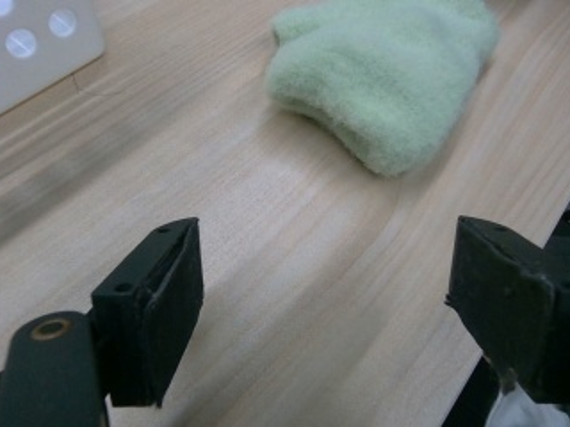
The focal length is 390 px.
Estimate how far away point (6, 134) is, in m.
0.133
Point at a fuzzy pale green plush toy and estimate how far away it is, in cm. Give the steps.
Location: (376, 63)
Edge pixels: (268, 88), (471, 88)
Span in pixels = 471 − 268 = 203 px
Real span ≈ 7.6 cm
Distance = focal length × real span / span in pixels = 390 × 7.6 / 203 = 14.6 cm
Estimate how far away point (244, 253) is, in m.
0.127
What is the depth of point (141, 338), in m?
0.064
